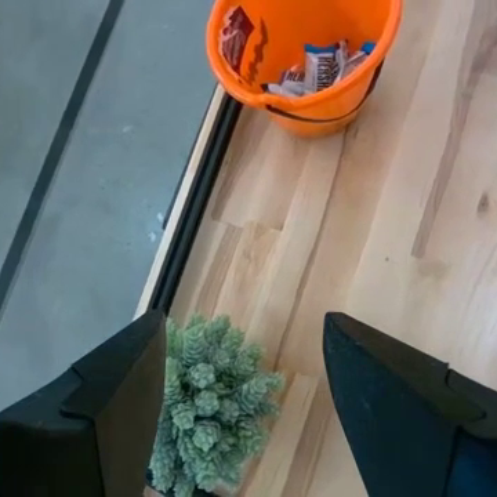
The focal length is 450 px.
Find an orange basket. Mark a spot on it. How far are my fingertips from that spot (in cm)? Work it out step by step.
Where the fingertips would meet: at (247, 331), depth ≈ 11.0 cm
Orange basket: at (286, 25), depth ≈ 47.5 cm
Ahead = object depth − fingertip depth = 47.5 − 11.0 = 36.5 cm
Right of the fingertips ≈ 7.6 cm
Down from the fingertips ≈ -26.2 cm
Straight-line distance = √(ahead² + right² + down²) = √(36.5² + 7.6² + (-26.2)²) = 45.6 cm
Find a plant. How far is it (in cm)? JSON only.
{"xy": [218, 405], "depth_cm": 35.9}
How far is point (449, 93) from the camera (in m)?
0.455
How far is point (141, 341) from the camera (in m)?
0.086
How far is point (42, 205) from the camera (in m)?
1.755
